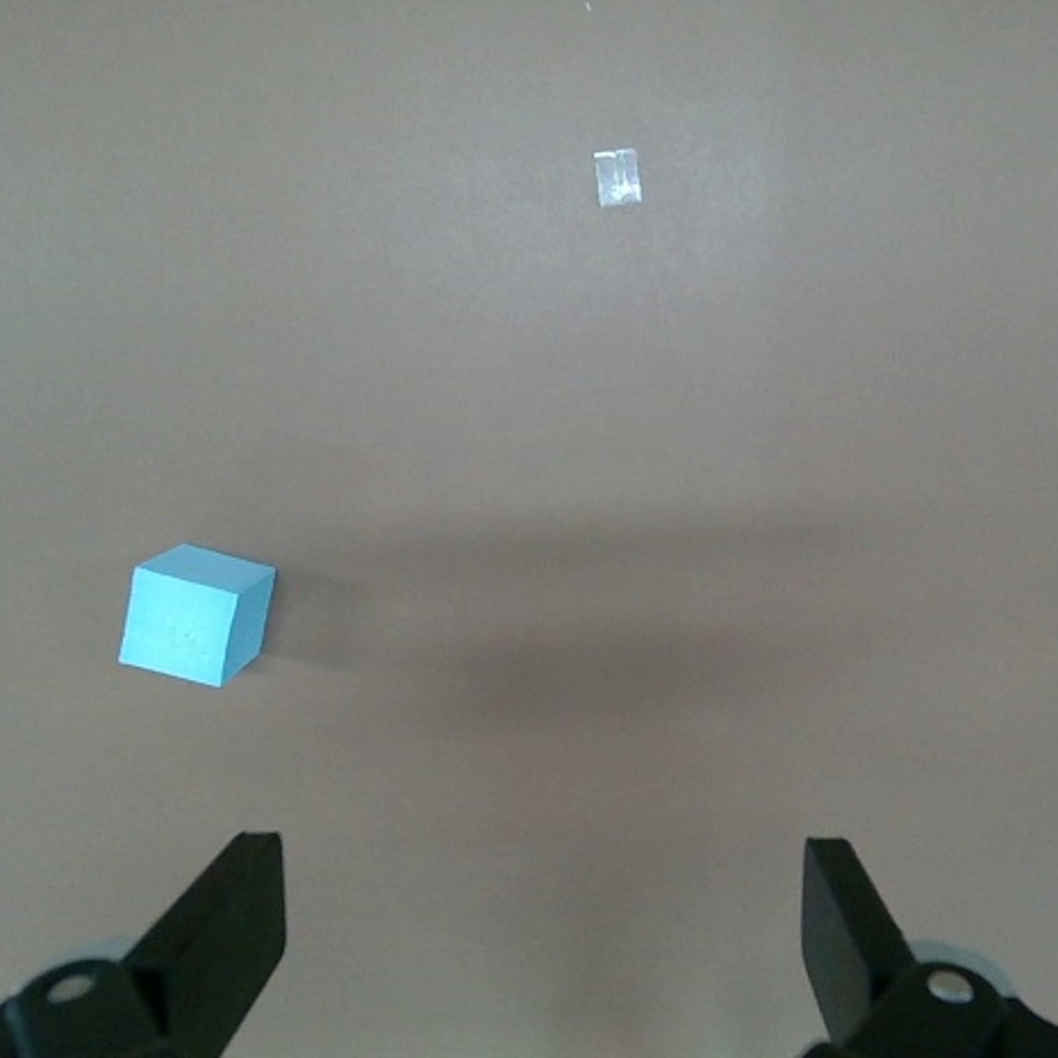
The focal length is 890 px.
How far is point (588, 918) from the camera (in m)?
0.614
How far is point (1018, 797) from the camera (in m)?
0.591
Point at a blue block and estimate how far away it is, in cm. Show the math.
Position in the image: (199, 601)
Endpoints: (130, 597), (262, 630)
Apparent span = √((262 - 130)² + (630 - 597)²) = 136 px
Physical span ≈ 7.9 cm
Distance from the camera = focal length · physical span / apparent span = 890 · 7.9 / 136 = 51.7 cm
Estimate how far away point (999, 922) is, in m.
0.611
